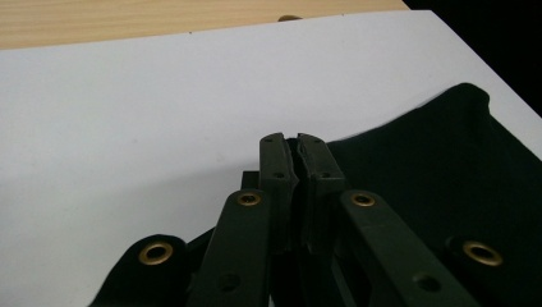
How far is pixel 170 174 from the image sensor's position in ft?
0.662

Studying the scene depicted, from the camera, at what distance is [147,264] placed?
5.7 centimetres

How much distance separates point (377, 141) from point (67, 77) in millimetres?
266

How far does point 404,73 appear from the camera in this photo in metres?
0.336

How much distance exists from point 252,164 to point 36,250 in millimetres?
144

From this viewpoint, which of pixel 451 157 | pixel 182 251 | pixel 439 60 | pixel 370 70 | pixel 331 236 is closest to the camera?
pixel 182 251

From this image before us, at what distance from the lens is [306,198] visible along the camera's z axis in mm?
88

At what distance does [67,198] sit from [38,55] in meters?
0.131

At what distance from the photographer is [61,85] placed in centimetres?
21.5

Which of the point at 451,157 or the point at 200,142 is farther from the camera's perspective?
the point at 451,157

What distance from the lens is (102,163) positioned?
0.194 meters

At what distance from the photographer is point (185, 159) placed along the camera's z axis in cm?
21.1

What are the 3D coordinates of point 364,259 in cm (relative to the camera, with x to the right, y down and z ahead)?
(2.0, 2.3, 6.0)

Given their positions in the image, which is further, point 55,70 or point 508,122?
point 508,122

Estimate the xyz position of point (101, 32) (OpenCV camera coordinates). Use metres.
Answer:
(-0.171, -0.122, 0.278)

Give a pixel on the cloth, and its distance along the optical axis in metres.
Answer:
(433,166), 0.251 metres

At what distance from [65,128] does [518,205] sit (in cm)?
37.9

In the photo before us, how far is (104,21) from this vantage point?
0.286 metres
